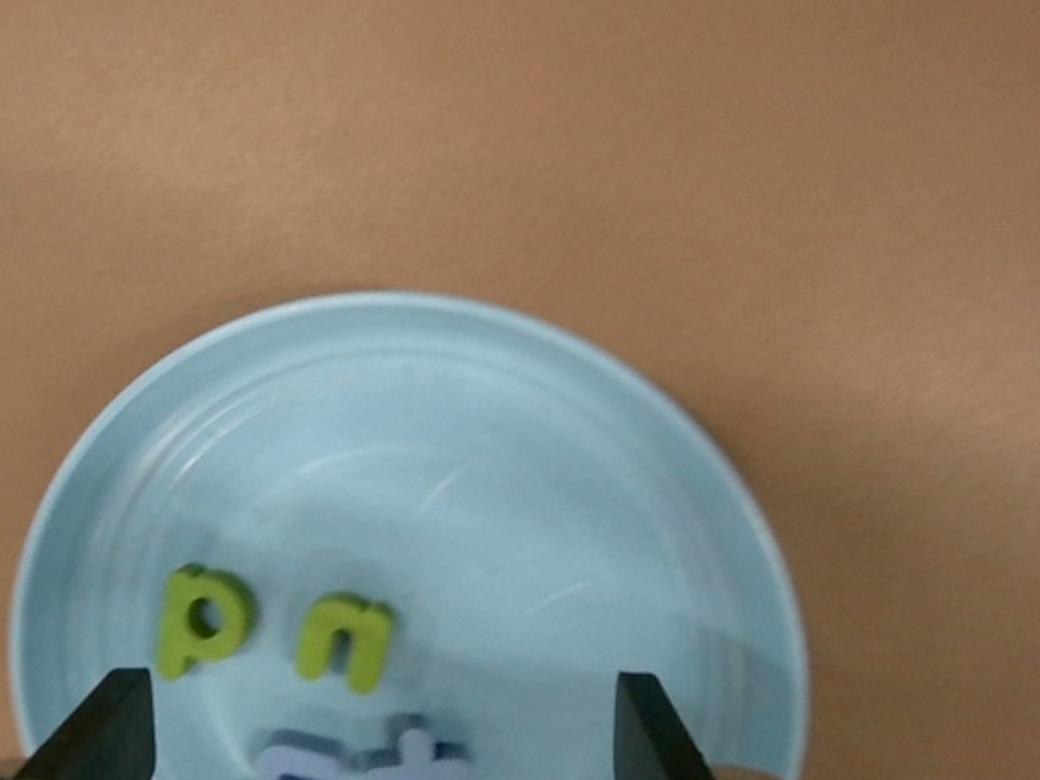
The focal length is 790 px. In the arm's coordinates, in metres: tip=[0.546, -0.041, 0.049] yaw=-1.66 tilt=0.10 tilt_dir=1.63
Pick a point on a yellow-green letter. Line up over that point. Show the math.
Yellow-green letter: pixel (189, 642)
Where the gripper would land: (413, 627)
Offset right in the picture ≈ -0.061 m
Offset up in the picture ≈ -0.003 m
Picture right, in the arm's axes = (cos(yaw), sin(yaw)) = (cos(-1.66), sin(-1.66)) = (-0.089, -0.996)
Picture up, in the arm's axes = (-sin(yaw), cos(yaw)) = (0.996, -0.089)
Move = offset right × picture right + offset up × picture up = -0.061 × (-0.089, -0.996) + (-0.003) × (0.996, -0.089) = (0.002, 0.061) m
Target = tip + move = (0.546, -0.041) + (0.002, 0.061) = (0.548, 0.020) m
Distance to move = √(0.002² + 0.061²) = 0.061 m
Lined up to begin with (within 0.02 m)? 0.061 ≥ 0.02, so no
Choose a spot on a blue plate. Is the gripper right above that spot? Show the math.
Blue plate: pixel (441, 460)
Where the gripper would land: (413, 627)
Offset right in the picture ≈ 0.009 m
Offset up in the picture ≈ 0.046 m
Picture right, in the arm's axes = (cos(yaw), sin(yaw)) = (cos(-1.66), sin(-1.66)) = (-0.089, -0.996)
Picture up, in the arm's axes = (-sin(yaw), cos(yaw)) = (0.996, -0.089)
Move = offset right × picture right + offset up × picture up = 0.009 × (-0.089, -0.996) + 0.046 × (0.996, -0.089) = (0.045, -0.013) m
Target = tip + move = (0.546, -0.041) + (0.045, -0.013) = (0.591, -0.054) m
Distance to move = √(0.045² + (-0.013)²) = 0.047 m
Lined up (within 0.02 m)? 0.047 ≥ 0.02, so no
